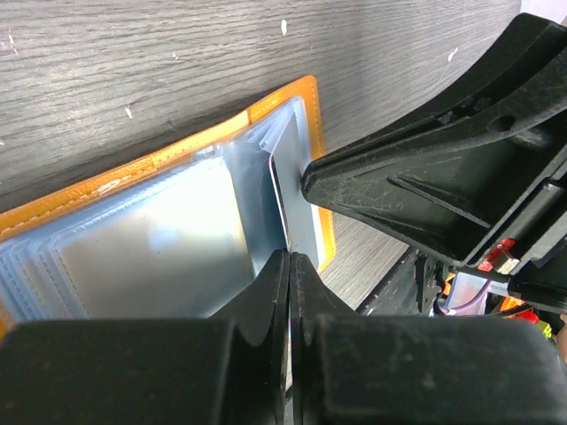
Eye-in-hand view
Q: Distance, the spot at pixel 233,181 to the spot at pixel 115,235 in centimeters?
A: Best guess: 4.9 centimeters.
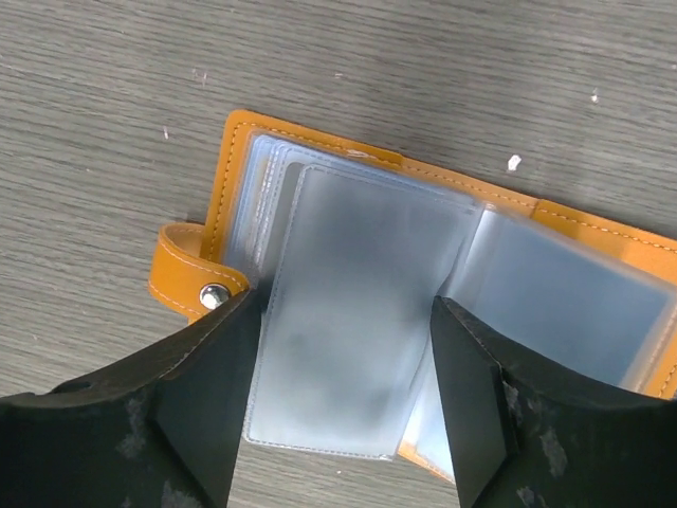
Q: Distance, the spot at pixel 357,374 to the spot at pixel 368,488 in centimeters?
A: Best guess: 5.9 centimeters.
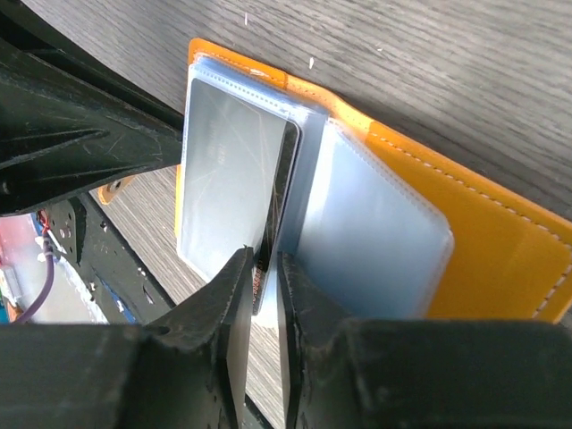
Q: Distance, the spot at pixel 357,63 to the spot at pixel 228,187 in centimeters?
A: Best guess: 6.4 centimeters.
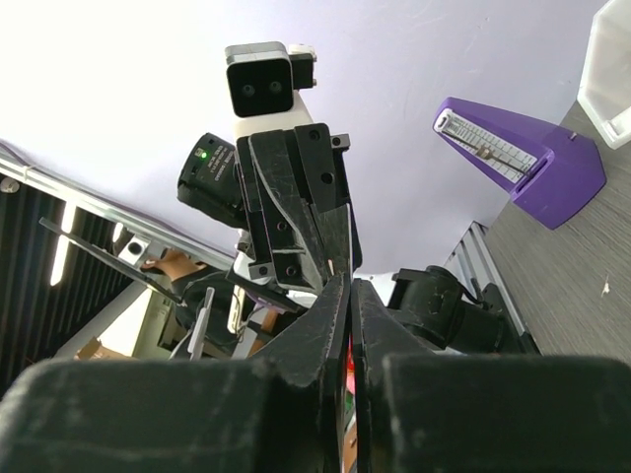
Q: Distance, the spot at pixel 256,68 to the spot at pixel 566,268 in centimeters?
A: Best guess: 39.6 centimeters.
